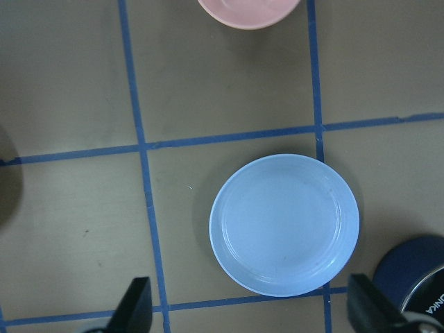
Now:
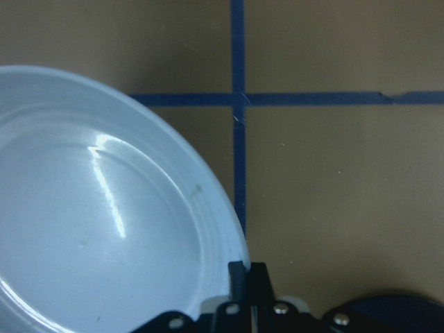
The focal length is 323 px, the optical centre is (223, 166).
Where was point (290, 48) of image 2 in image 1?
[345, 97]
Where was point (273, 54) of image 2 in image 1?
[337, 102]
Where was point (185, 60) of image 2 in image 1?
[287, 109]
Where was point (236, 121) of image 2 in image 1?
[317, 141]
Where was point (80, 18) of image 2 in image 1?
[225, 91]
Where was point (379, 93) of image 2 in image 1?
[397, 117]
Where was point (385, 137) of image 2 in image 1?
[402, 141]
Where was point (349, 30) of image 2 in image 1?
[376, 86]
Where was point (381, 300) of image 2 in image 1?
[414, 241]
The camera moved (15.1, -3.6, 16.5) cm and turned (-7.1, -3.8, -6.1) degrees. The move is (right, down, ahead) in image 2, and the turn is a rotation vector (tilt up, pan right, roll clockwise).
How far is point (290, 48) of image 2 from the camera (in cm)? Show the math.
In image 1: (345, 97)
Lens distortion: small
Without the rotation = (345, 97) rotated by (7.1, 3.8, 6.1) degrees = (384, 67)
Parallax in x = 384 − 290 = 94 px
Pixels from centre = 384 − 223 = 161 px
Depth = (focal length × move right − pixels from centre × move ahead) / parallax = (323 × 15.1 − 161 × 16.5) / 94 = (4877.3 − 2656.5) / 94 = 2220.8 / 94 = 23.6 cm
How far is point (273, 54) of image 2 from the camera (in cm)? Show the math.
In image 1: (337, 102)
Lens distortion: small
Without the rotation = (337, 102) rotated by (7.1, 3.8, 6.1) degrees = (375, 71)
Parallax in x = 375 − 273 = 102 px
Pixels from centre = 375 − 223 = 152 px
Depth = (focal length × move right − pixels from centre × move ahead) / parallax = (323 × 15.1 − 152 × 16.5) / 102 = (4877.3 − 2508) / 102 = 2369.3 / 102 = 23.2 cm
